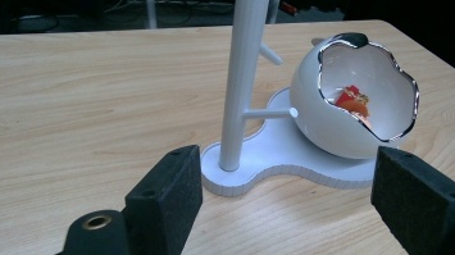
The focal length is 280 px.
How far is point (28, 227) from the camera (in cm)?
21.3
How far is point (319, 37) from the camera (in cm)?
53.4
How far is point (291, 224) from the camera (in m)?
0.259
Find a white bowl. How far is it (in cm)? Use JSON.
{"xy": [346, 62], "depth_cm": 33.3}
